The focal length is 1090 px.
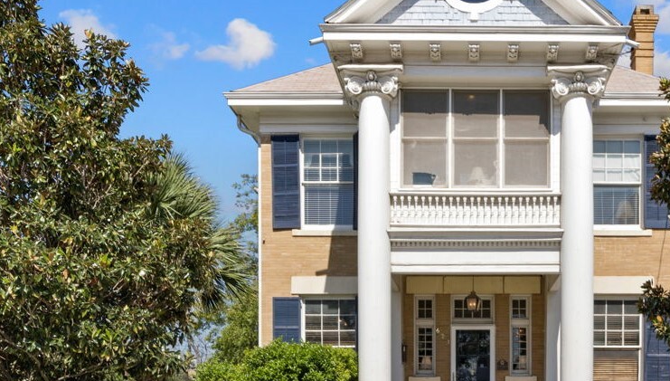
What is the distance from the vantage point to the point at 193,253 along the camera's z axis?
43.4ft

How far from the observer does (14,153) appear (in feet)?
41.6

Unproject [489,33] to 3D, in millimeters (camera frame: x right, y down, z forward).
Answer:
(2903, -2940, 20390)

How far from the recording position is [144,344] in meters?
12.5

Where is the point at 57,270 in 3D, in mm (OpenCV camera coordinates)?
(-2867, 839, 11681)

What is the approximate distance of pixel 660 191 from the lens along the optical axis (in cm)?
1292

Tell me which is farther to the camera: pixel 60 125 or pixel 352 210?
pixel 352 210

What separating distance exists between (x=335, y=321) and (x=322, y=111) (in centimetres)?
445

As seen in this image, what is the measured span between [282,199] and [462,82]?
191 inches

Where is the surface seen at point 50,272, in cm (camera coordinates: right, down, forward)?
(-292, 86, 1160)

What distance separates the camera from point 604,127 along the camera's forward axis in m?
22.7

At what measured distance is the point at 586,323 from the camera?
65.1 ft

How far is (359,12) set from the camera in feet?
67.9

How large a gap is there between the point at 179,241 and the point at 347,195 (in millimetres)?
10486

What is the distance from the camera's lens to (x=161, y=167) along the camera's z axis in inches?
548

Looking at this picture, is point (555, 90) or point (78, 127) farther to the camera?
point (555, 90)

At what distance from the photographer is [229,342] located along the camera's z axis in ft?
163

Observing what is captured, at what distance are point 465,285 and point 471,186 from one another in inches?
103

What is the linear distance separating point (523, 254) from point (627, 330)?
12.1 feet

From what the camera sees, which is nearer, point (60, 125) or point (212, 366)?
point (60, 125)

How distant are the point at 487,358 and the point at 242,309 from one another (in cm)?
2883
